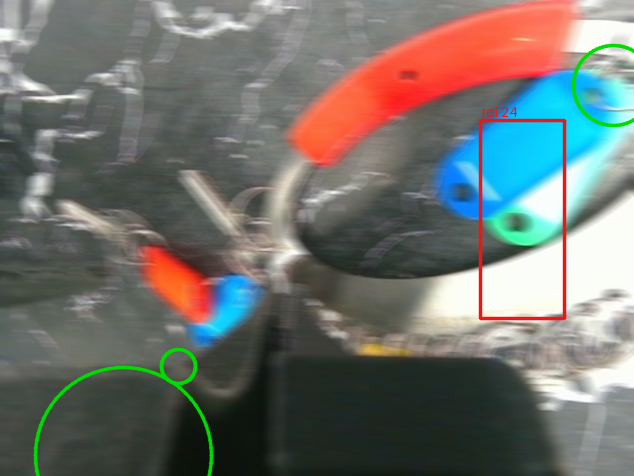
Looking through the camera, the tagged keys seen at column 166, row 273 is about 0.180 metres away.
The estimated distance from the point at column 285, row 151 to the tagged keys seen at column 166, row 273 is 0.075 metres.
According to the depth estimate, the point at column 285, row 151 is 0.150 metres from the camera.
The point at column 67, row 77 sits 0.175 metres from the camera.
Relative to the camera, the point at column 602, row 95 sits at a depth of 0.105 metres.
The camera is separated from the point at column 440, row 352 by 0.144 metres.
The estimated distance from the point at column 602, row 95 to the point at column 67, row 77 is 0.190 metres.
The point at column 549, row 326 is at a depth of 0.131 metres.
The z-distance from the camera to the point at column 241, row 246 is 0.168 metres.
